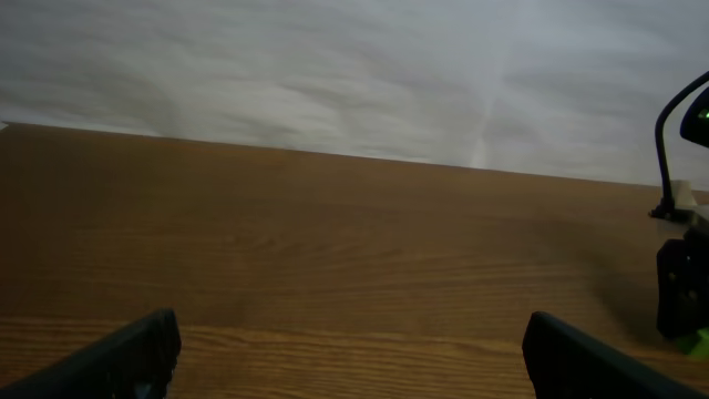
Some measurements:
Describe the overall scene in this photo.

A dimly lit brown tabletop with visible grain stretches across the view, mostly empty, with a pale, slightly wrinkled sheet-like backdrop behind it. Two dark gripper fingers reach in from the bottom corners. At the right edge, part of a dark device with a black cable can be seen, with a bit of green near its base.

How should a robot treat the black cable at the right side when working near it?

Avoid snagging or pulling it.

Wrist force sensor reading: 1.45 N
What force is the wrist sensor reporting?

1.45 N

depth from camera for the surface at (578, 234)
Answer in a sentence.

From the viewpoint of this photo, the surface at (578, 234) is 49.2 cm away.

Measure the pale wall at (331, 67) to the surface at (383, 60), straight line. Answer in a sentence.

The 3D distance between the pale wall at (331, 67) and the surface at (383, 60) comes to 8.3 cm.

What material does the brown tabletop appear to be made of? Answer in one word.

Wood

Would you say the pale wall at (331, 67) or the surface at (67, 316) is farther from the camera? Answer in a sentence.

Of the pale wall at (331, 67) and the surface at (67, 316), the one farther from the camera is the pale wall at (331, 67).

